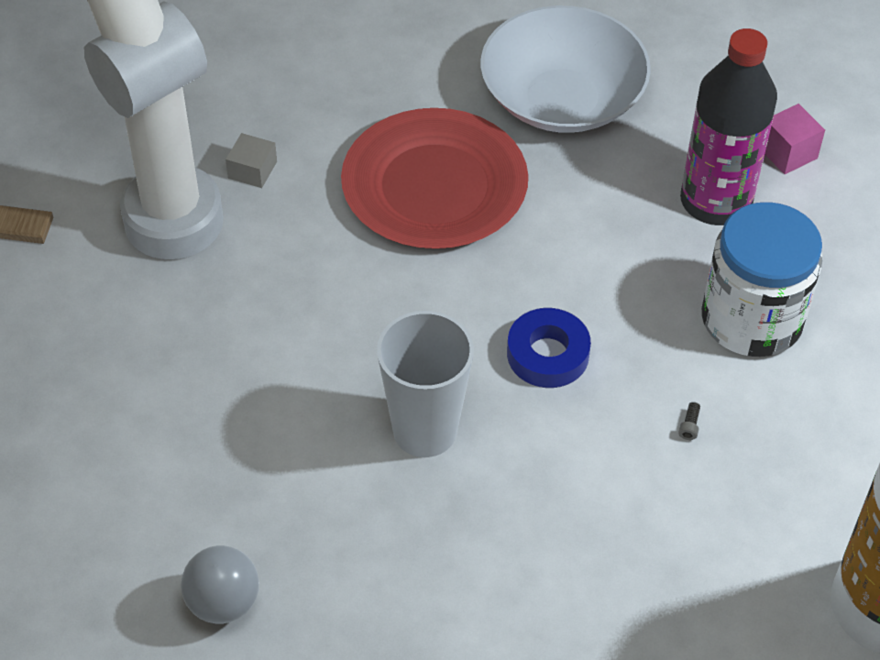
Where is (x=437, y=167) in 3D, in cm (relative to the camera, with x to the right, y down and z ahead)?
(-0.2, -14.5, 156.6)

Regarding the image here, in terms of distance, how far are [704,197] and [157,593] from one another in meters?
0.57

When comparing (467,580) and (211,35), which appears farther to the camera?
(211,35)

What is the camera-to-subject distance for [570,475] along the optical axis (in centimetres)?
137.9

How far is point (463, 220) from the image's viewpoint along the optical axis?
5.008 feet

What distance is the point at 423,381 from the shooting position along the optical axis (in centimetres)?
139.3

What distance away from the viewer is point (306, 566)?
1329mm

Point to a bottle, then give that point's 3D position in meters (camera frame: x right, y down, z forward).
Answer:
(730, 131), at (0.237, -0.162, 1.439)

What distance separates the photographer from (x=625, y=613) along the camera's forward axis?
1.31 m

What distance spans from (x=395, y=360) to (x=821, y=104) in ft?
1.71

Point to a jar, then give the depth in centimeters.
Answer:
[762, 279], 136.8 centimeters

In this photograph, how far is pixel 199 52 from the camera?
136.0cm

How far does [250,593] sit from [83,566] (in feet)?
0.47

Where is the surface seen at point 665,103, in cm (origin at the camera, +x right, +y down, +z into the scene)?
(20.8, -20.9, 162.1)

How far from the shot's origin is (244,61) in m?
1.65

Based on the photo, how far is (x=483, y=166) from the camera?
156.6 cm

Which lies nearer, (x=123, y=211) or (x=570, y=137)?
(x=123, y=211)

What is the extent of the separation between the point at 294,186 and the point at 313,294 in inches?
4.84

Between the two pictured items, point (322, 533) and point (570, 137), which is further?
point (570, 137)
